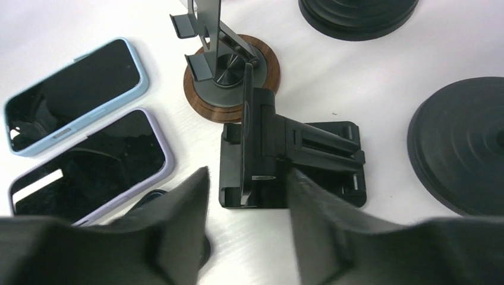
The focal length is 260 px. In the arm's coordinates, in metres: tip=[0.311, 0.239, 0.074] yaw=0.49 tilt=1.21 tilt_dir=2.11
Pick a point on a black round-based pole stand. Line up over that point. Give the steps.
Black round-based pole stand: pixel (456, 133)
Where the gripper would land: (247, 172)
Offset right in the picture ≈ 0.148 m
Offset up in the picture ≈ 0.035 m
Picture right, in the arm's axes = (cos(yaw), sin(yaw)) = (cos(0.49), sin(0.49)) = (0.882, 0.471)
Picture up, in the arm's axes = (-sin(yaw), cos(yaw)) = (-0.471, 0.882)
Move = offset right · picture right + offset up · picture up = 0.148 · (0.882, 0.471) + 0.035 · (-0.471, 0.882) = (0.114, 0.101) m
Target = tip + move = (0.311, 0.239) + (0.114, 0.101) = (0.425, 0.340) m
Length of the move = √(0.114² + 0.101²) = 0.152 m
Lined up before moving (within 0.02 m)? 0.152 ≥ 0.02, so no
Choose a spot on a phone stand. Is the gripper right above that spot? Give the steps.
Phone stand: pixel (273, 142)
Where the gripper would land: (247, 172)
Offset right in the picture ≈ 0.016 m
Offset up in the picture ≈ 0.011 m
Picture right, in the arm's axes = (cos(yaw), sin(yaw)) = (cos(0.49), sin(0.49)) = (0.882, 0.471)
Picture up, in the arm's axes = (-sin(yaw), cos(yaw)) = (-0.471, 0.882)
Move = offset right · picture right + offset up · picture up = 0.016 · (0.882, 0.471) + 0.011 · (-0.471, 0.882) = (0.009, 0.017) m
Target = tip + move = (0.311, 0.239) + (0.009, 0.017) = (0.320, 0.256) m
Length of the move = √(0.009² + 0.017²) = 0.019 m
Lined up (within 0.02 m)? 0.019 < 0.02, so yes
